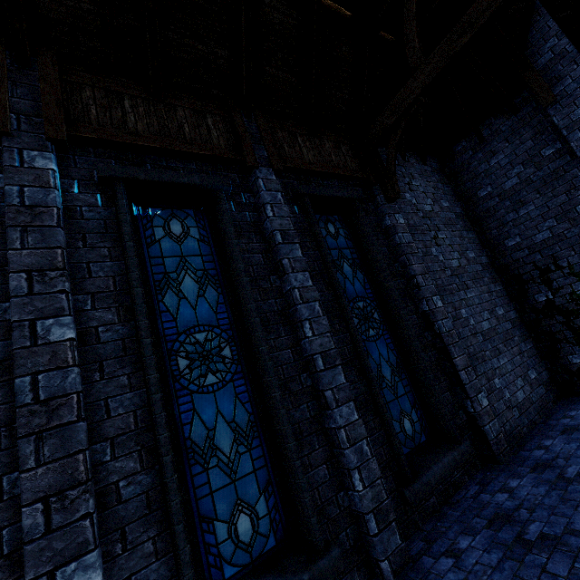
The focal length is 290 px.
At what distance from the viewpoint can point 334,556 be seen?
318 cm

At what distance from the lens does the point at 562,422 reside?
226 inches

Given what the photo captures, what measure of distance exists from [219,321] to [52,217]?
7.06ft

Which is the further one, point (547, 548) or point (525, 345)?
point (525, 345)

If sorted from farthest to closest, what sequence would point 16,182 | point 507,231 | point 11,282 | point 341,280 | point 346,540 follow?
1. point 507,231
2. point 341,280
3. point 346,540
4. point 16,182
5. point 11,282

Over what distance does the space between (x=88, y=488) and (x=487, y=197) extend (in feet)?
32.3

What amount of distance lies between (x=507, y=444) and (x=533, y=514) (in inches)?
70.1

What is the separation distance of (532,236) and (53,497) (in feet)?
31.9

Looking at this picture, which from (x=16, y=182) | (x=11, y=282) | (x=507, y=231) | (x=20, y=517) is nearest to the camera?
(x=20, y=517)

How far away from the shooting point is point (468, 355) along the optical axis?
18.8ft

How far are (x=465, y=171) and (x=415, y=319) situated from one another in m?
5.34

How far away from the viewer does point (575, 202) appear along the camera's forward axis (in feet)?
21.2

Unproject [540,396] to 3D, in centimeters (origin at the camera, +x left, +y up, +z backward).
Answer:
(-560, -238, -648)

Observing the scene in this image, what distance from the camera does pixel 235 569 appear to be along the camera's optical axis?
305cm

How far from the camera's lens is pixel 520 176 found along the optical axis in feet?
23.7

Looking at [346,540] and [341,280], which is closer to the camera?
[346,540]

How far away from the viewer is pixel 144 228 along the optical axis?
3982 mm

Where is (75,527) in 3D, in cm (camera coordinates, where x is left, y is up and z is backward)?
(167, -186, -226)

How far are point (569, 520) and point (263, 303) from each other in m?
4.44

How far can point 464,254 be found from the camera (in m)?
7.30

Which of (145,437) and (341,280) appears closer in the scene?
(145,437)

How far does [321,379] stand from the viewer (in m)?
3.88

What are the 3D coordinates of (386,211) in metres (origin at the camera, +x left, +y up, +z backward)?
(-2.08, 1.69, -6.24)
